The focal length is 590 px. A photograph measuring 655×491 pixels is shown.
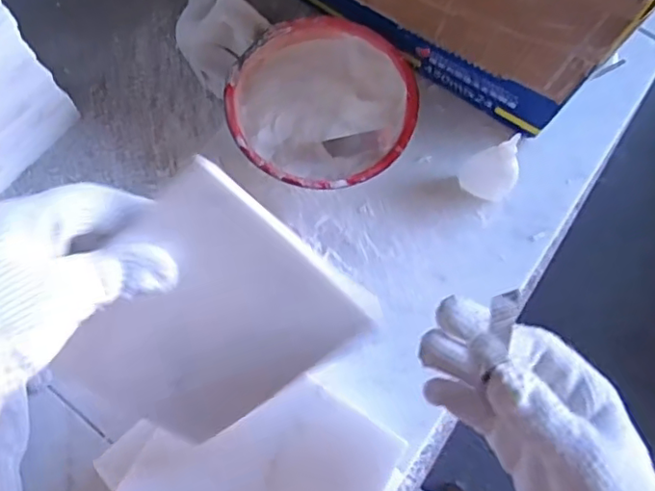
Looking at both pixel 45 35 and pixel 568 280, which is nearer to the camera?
pixel 45 35

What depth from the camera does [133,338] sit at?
33.1 centimetres

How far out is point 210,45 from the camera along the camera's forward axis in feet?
1.805

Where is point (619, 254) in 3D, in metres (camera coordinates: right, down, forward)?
(0.577, 0.011, 1.249)

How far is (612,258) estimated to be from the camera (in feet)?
4.092

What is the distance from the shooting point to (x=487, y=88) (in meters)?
0.541

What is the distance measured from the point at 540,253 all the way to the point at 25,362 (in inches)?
17.34

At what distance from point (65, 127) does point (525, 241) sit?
445mm

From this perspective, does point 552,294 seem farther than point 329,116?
Yes

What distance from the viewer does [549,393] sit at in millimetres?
323

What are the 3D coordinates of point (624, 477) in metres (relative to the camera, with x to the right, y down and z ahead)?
(0.137, 0.106, 0.303)

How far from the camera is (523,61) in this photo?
0.481 meters

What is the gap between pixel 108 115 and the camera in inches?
22.23

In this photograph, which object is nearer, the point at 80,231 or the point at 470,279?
the point at 80,231

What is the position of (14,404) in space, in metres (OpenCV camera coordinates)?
(-0.250, 0.126, 0.468)

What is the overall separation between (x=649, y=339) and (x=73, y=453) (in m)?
1.149

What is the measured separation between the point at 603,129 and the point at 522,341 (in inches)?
13.29

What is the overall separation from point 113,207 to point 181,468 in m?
0.220

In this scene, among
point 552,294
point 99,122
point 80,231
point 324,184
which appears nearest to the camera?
point 80,231

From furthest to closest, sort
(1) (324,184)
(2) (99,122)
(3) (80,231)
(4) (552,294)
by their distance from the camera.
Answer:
(4) (552,294), (2) (99,122), (1) (324,184), (3) (80,231)

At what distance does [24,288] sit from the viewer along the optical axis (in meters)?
0.249

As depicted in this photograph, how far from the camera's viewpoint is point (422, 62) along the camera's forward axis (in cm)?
56.3

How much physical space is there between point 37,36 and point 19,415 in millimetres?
378
